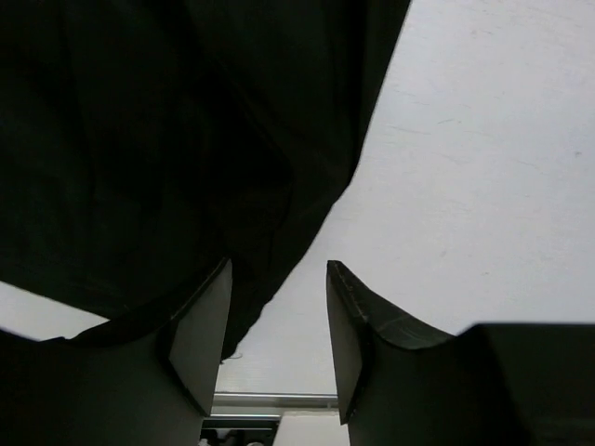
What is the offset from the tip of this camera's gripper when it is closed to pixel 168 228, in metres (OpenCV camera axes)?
(-0.077, -0.016, 0.096)

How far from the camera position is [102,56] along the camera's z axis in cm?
18.2

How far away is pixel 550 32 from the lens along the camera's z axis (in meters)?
0.22

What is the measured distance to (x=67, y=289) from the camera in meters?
0.27

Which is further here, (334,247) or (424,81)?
(334,247)

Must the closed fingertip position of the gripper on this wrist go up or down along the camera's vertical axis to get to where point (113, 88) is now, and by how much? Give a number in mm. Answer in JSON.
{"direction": "up", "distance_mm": 90}

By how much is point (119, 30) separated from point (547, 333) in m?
0.21

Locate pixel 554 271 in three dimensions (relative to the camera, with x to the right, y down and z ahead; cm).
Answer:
(24.4, 4.2, 33.3)

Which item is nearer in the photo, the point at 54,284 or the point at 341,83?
the point at 341,83

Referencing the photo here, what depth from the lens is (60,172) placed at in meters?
0.22

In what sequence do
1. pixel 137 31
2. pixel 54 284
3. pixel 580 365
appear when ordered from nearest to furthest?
pixel 580 365, pixel 137 31, pixel 54 284

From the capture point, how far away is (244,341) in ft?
1.11

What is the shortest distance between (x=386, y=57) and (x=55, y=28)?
0.17 meters

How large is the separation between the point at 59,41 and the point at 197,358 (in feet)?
0.57

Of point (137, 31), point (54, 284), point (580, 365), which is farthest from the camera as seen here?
point (54, 284)

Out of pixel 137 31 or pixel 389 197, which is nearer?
pixel 137 31

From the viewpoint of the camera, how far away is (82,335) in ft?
0.24

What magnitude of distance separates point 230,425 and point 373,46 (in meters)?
0.40

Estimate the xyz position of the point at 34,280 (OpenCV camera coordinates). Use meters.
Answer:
(-0.189, 0.040, 0.267)

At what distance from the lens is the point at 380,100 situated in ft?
0.76

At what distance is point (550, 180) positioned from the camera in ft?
0.91

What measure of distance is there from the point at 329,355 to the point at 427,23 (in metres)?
0.29

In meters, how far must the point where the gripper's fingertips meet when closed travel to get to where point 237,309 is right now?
0.15

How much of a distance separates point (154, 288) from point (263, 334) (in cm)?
11.3

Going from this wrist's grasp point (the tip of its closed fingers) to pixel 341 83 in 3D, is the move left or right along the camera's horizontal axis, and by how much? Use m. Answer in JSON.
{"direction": "right", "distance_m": 0.033}

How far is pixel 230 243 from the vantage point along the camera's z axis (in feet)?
0.80

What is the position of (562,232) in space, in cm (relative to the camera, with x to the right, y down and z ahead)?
(23.2, 0.5, 30.8)
